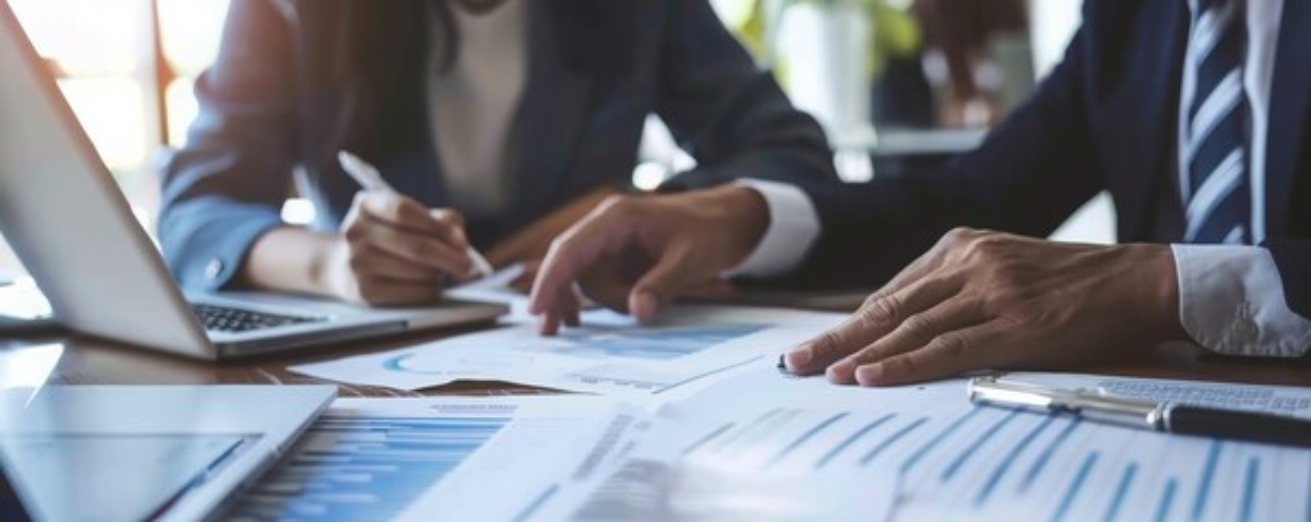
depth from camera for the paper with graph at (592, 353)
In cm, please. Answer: around 104.3 cm
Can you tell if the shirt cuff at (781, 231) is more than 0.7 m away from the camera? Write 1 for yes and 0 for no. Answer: 1
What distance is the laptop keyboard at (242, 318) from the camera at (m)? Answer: around 1.137 m
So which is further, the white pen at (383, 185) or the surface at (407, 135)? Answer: the surface at (407, 135)
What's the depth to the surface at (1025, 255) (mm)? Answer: around 1025 mm
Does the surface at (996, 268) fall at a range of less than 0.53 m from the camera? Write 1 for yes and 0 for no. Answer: 0
